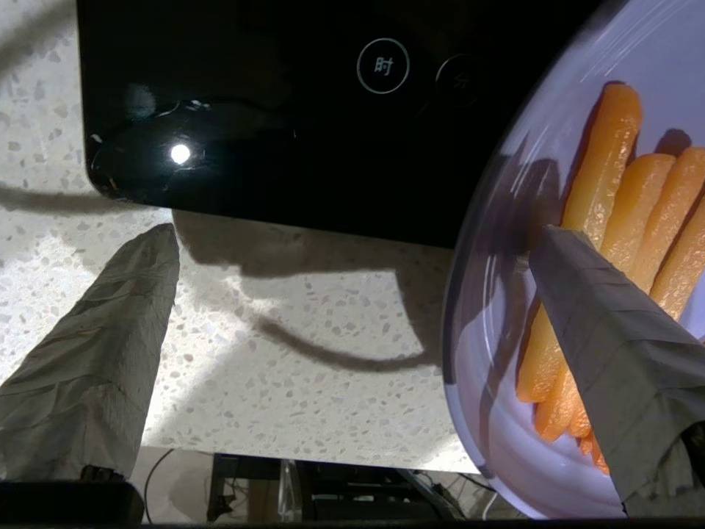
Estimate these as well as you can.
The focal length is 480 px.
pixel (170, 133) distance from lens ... 12.5 centimetres
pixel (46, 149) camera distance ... 12.7 centimetres
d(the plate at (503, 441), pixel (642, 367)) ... 8.9 centimetres
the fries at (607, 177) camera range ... 13.8 centimetres
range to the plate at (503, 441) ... 16.4 centimetres
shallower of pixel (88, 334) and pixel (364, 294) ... pixel (88, 334)
